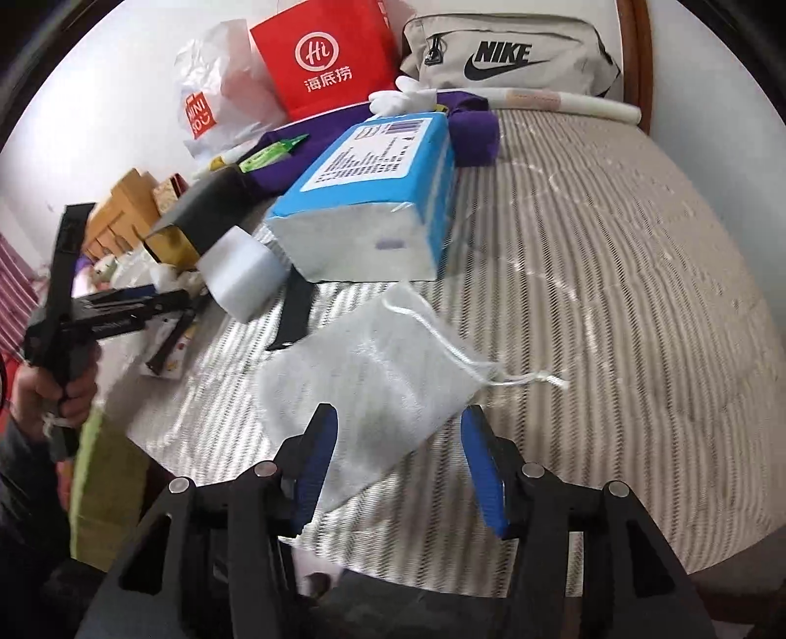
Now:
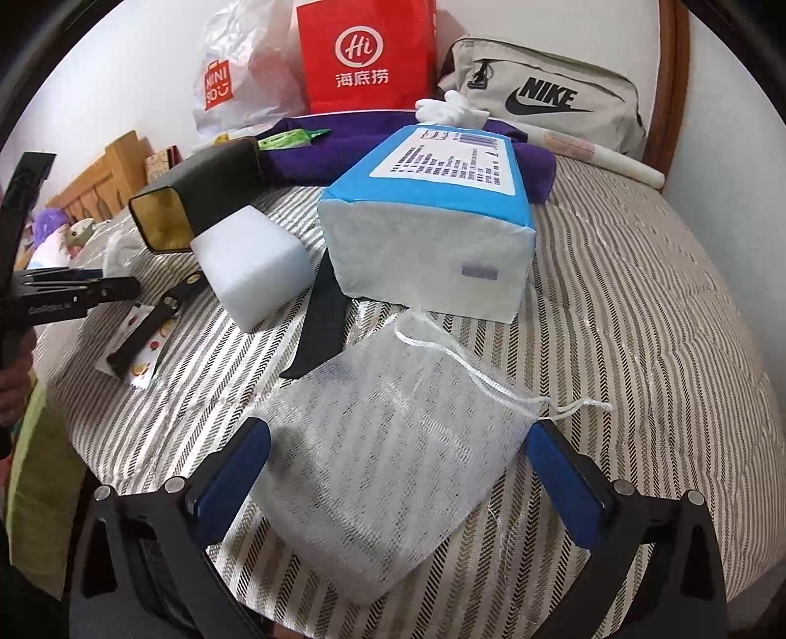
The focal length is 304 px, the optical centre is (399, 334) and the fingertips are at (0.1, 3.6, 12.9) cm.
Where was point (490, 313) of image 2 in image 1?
[415, 275]
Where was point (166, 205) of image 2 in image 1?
[173, 238]
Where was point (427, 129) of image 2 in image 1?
[365, 127]
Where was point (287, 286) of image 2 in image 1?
[266, 284]
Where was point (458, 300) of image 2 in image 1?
[386, 269]
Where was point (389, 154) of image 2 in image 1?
[322, 164]
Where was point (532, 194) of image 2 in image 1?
[483, 157]
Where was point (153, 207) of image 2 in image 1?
[163, 241]
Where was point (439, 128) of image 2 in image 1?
[378, 121]
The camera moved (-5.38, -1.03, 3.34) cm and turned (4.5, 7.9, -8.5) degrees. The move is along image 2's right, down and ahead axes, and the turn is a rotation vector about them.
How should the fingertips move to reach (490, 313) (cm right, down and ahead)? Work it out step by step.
Same point in image 1: (415, 275)
Lens distortion: small
With the camera's turn undone = (415, 275) rotated by (-4.5, -7.9, 8.5) degrees = (380, 299)
Disparity in x = 380 - 490 = -110 px
Pixels from centre = 380 - 399 = -19 px
Depth = (focal length · move right - pixels from centre · move ahead) / disparity = (304 · (-5.38) - (-19) · 3.34) / (-110) = (-1635.52 - (-63.46)) / (-110) = -1572.06 / (-110) = 14.3 cm
Right of the camera = (x - centre x) · depth / focal length = (490 - 399) · 14.3 / 304 = 4.3 cm
Down from the camera = (y - centre y) · depth / focal length = (313 - 334) · 14.3 / 304 = -1.0 cm
Offset = (right, down, depth) - fingertips = (4.3, -1.0, 14.3) - (0.1, 3.6, 12.9) = (4.2, -4.6, 1.4) cm
Between the fingers? no
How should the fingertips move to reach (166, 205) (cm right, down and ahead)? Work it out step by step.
Same point in image 1: (173, 238)
Lens distortion: significant, but it mostly cancels in the depth
With the camera's turn undone = (173, 238) rotated by (-4.5, -7.9, 8.5) degrees = (125, 216)
Disparity in x = 125 - 166 = -41 px
Pixels from centre = 125 - 399 = -274 px
Depth = (focal length · move right - pixels from centre · move ahead) / disparity = (304 · (-5.38) - (-274) · 3.34) / (-41) = (-1635.52 - (-915.16)) / (-41) = -720.36 / (-41) = 17.6 cm
Right of the camera ≈ -19.0 cm
Down from the camera ≈ -10.5 cm
Offset = (right, down, depth) - fingertips = (-19.0, -10.5, 17.6) - (0.1, 3.6, 12.9) = (-19.1, -14.1, 4.7) cm
Between the fingers? no
